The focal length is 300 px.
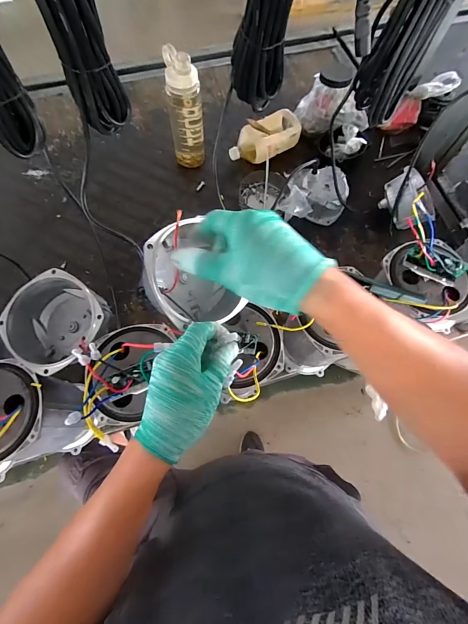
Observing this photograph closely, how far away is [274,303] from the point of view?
0.830 ft

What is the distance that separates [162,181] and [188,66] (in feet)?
0.89

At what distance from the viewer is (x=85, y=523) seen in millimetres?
276

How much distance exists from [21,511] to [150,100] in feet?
5.63

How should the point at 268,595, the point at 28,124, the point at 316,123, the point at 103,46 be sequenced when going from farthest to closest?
1. the point at 316,123
2. the point at 28,124
3. the point at 103,46
4. the point at 268,595

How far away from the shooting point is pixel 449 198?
822 millimetres

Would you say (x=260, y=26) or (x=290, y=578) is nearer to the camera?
(x=290, y=578)

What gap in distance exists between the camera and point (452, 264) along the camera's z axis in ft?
1.46

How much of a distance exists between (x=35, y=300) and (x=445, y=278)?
2.071ft

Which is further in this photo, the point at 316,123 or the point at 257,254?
the point at 316,123

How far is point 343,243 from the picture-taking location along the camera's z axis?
77.3 centimetres

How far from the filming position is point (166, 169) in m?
0.84

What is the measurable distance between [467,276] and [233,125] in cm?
74.2

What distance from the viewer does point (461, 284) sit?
0.46m

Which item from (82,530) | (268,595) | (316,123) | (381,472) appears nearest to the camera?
(268,595)

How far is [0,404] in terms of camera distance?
39.3cm

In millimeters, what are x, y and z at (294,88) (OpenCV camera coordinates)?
(210, -771, 1021)

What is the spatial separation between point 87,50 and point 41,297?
326 millimetres

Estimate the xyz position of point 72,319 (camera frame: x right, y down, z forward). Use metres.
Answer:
(-0.258, 0.012, 0.474)

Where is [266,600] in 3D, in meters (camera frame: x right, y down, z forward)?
(0.023, 0.202, 0.207)

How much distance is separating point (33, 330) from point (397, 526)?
1.38 m

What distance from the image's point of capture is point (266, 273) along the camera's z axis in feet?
0.81
